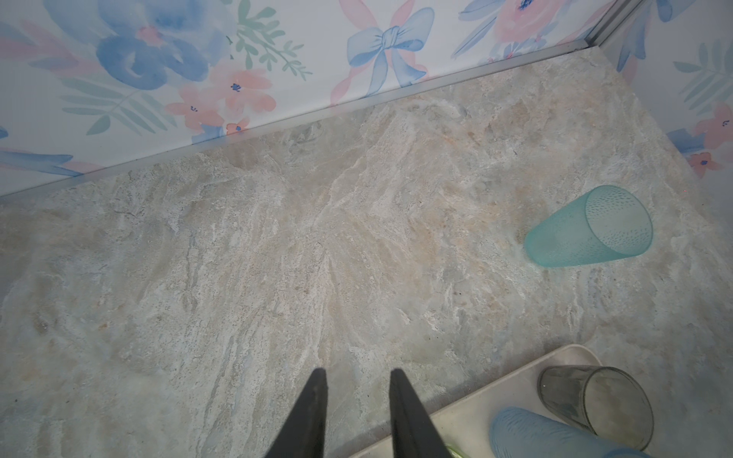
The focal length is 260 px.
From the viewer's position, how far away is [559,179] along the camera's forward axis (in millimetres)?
440

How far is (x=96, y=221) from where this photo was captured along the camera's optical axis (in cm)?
35.4

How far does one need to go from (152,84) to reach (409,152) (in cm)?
36.2

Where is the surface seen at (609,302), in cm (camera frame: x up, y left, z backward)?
(-9.7, -37.2, -38.3)

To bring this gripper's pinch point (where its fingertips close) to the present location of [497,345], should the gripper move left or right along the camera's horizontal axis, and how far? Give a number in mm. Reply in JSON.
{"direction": "right", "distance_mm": 186}

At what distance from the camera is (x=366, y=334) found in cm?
34.0

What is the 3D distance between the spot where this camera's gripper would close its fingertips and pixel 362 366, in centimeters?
25.8

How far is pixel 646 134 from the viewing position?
0.486 meters

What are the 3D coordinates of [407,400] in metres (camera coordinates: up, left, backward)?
(-0.046, -0.013, -0.075)

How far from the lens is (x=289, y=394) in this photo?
1.026 feet

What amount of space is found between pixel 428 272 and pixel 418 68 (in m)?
0.352

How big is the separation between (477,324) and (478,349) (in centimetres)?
3.1

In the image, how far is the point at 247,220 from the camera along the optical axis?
1.220ft

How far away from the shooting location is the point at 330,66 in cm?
39.8

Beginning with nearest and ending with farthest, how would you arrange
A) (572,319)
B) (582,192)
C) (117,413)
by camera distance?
1. (117,413)
2. (572,319)
3. (582,192)

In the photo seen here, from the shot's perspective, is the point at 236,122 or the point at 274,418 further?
the point at 236,122

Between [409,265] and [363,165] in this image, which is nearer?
[409,265]

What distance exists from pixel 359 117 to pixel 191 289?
35.2 centimetres

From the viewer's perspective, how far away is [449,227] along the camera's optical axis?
0.396 meters

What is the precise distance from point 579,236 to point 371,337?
0.901 ft

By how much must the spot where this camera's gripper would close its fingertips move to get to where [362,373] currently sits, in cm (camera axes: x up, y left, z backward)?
(-11.6, -0.1, -23.1)

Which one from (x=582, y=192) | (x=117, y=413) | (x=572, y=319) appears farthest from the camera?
(x=582, y=192)

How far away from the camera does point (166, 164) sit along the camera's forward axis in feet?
1.267

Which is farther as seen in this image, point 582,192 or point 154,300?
point 582,192

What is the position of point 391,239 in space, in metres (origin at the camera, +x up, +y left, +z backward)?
(-0.009, -0.045, -0.382)

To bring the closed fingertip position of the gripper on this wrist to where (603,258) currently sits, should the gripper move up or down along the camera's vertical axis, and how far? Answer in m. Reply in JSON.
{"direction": "up", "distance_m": 0.023}

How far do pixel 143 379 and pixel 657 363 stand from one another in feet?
2.233
